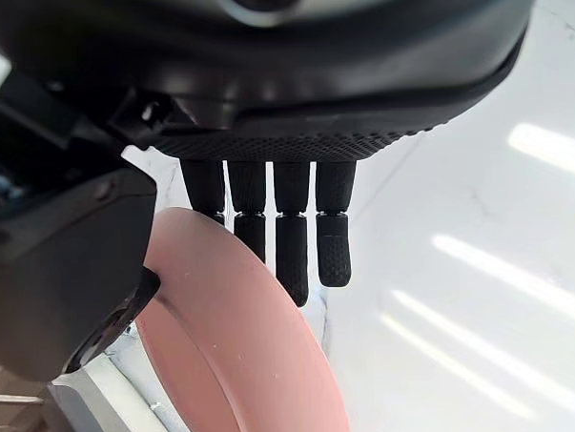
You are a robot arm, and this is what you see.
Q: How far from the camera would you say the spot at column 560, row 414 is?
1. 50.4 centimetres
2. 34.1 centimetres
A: 2.
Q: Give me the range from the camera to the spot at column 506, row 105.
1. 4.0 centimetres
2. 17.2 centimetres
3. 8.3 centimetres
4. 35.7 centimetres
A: 4.
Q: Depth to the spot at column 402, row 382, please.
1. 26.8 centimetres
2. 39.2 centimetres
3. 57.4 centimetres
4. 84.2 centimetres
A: 2.
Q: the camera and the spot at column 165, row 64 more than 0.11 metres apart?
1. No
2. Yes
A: 1.
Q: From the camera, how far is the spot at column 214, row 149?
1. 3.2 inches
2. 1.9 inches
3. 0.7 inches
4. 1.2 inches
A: 1.
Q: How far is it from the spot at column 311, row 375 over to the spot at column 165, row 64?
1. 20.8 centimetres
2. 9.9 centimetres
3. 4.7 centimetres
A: 2.
